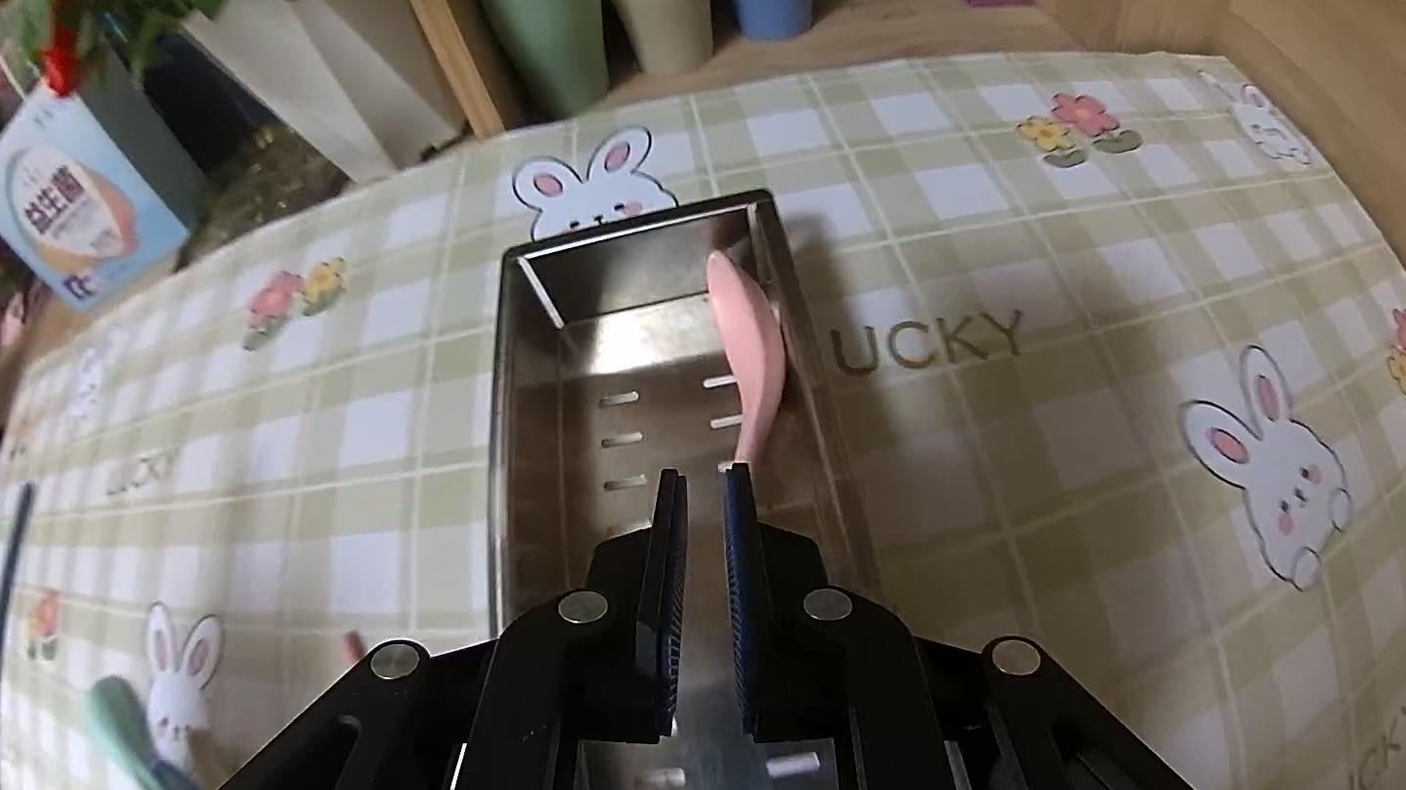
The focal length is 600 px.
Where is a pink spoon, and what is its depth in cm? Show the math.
Location: (755, 335)
Edges: (737, 266), (766, 444)
Size in the image = √((766 − 737)² + (444 − 266)²) = 180 px
Actual size ≈ 5.5 cm
Distance from the camera = focal length × actual size / size in the image = 600 × 5.5 / 180 = 18.3 cm
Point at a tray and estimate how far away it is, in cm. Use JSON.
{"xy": [536, 442], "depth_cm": 18.2}
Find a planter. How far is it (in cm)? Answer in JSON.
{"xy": [342, 72], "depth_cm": 27.4}
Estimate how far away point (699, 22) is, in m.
0.346
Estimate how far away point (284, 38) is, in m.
0.237
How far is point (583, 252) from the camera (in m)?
0.204
